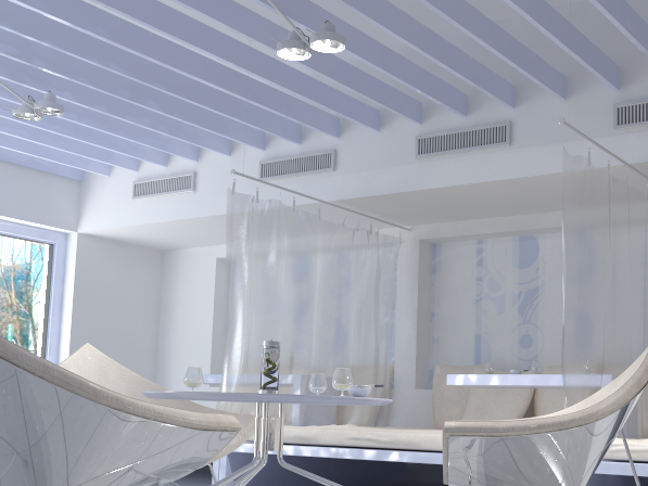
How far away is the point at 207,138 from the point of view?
7.43 m

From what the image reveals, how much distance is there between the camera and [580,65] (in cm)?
589

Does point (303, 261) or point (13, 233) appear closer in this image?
point (303, 261)

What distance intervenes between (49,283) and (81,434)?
21.5 ft

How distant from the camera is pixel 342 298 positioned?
22.5ft

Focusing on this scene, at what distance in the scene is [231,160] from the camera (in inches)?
299

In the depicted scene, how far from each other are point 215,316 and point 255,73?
3.57 metres

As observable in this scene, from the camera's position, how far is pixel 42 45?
5900 millimetres

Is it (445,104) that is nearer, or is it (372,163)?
(445,104)

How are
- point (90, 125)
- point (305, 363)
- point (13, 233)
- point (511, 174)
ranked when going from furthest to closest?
point (13, 233), point (90, 125), point (305, 363), point (511, 174)

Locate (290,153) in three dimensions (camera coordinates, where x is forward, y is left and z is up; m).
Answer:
(7.24, 0.24, 0.66)

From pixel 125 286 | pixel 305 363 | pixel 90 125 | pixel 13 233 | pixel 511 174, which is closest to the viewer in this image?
pixel 511 174

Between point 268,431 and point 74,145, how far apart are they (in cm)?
511

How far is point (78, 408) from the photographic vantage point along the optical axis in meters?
2.24

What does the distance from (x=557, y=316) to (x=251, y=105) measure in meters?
2.67

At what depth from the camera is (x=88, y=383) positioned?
7.37 ft

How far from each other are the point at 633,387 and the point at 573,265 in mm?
1840

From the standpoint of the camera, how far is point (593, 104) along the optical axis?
5.79 metres

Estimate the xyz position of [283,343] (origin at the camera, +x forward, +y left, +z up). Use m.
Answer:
(6.37, 0.26, -0.66)

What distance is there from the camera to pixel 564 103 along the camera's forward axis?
591cm

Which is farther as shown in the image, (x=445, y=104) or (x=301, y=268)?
(x=301, y=268)

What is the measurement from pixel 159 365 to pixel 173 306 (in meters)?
0.57

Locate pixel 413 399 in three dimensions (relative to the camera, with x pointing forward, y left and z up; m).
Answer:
(7.39, -0.69, -1.22)
